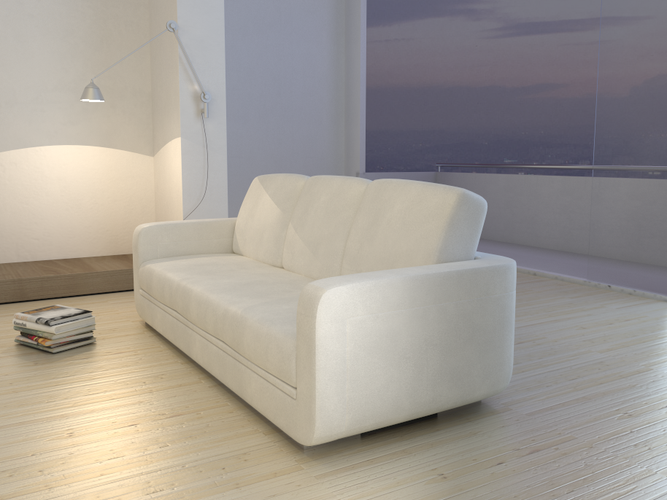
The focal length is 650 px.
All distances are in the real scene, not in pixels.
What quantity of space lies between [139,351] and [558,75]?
8.38m

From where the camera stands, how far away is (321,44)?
7.26 metres

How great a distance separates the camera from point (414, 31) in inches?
403

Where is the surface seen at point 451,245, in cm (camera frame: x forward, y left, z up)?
(237, -43, 2)

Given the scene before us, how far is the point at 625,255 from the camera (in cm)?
455

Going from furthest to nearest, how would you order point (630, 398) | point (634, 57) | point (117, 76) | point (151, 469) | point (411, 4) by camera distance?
point (411, 4), point (117, 76), point (634, 57), point (630, 398), point (151, 469)

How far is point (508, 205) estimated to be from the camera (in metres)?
6.95

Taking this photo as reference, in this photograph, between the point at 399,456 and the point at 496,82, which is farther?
the point at 496,82

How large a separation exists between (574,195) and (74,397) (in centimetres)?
505

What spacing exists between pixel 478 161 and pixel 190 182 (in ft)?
21.2

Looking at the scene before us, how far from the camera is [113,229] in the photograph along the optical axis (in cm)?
519

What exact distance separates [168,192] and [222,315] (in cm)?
263

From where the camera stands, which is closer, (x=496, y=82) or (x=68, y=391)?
(x=68, y=391)

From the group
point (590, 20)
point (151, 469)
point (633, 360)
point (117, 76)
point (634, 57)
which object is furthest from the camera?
point (590, 20)

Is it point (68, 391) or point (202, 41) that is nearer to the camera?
point (68, 391)

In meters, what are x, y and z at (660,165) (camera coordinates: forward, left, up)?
(4.27, -2.19, 0.56)

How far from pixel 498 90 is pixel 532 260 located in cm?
497

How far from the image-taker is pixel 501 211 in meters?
7.04

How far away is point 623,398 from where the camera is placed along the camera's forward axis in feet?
8.41

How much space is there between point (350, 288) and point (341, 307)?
6 centimetres

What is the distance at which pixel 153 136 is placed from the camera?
5.23 metres

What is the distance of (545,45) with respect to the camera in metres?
9.64

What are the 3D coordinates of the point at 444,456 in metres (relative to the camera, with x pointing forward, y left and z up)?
(2.07, -0.35, -0.66)
